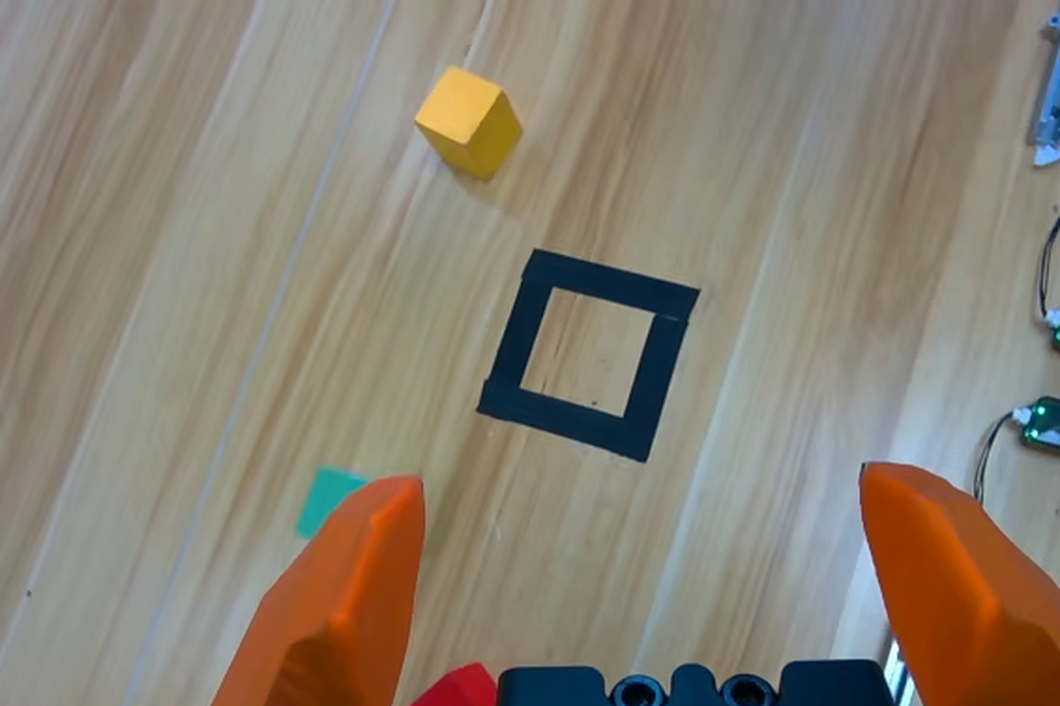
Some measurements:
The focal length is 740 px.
Zoomed in at the bottom of this image and scrolling up, which of the teal-green cube at (326,491) or the yellow cube at (469,122) comes into view first? The teal-green cube
Rotate this image 180 degrees: would the yellow cube at (469,122) then appear higher than the teal-green cube at (326,491)? No
